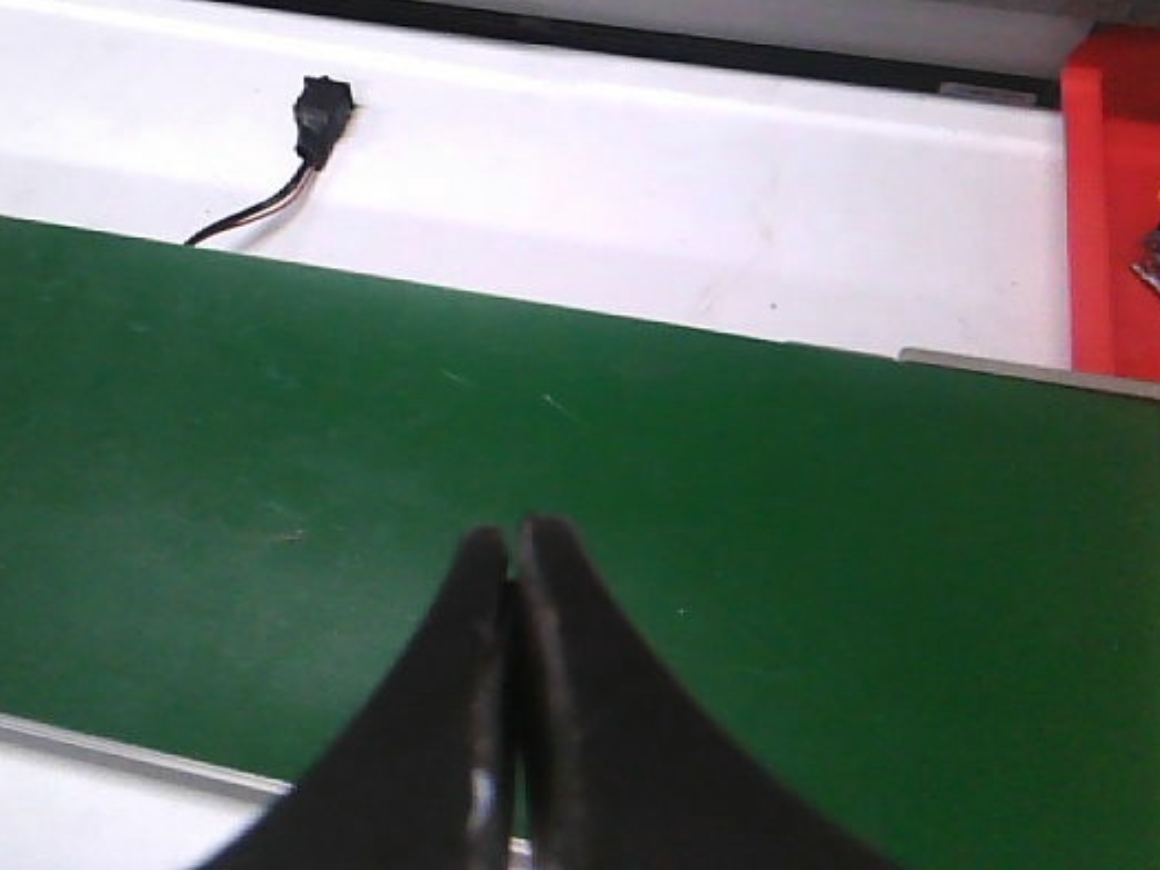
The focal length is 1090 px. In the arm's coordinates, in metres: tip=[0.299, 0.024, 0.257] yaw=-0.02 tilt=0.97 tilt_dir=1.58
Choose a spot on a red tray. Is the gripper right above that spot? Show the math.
Red tray: pixel (1143, 92)
Spot straight below the gripper: (568, 867)
Error right in the picture ~ 0.234 m
Error up in the picture ~ 0.273 m
Picture right, in the arm's axes = (cos(yaw), sin(yaw)) = (cos(-0.02), sin(-0.02)) = (1.000, -0.020)
Picture up, in the arm's axes = (-sin(yaw), cos(yaw)) = (0.020, 1.000)
Move = error right * picture right + error up * picture up = 0.234 * (1.000, -0.020) + 0.273 * (0.020, 1.000) = (0.239, 0.268) m
Target = tip + move = (0.299, 0.024) + (0.239, 0.268) = (0.538, 0.292) m
Length of the move = sqrt(0.239**2 + 0.268**2) = 0.359 m
Lined up (within 0.02 m)? 0.359 >= 0.02, so no
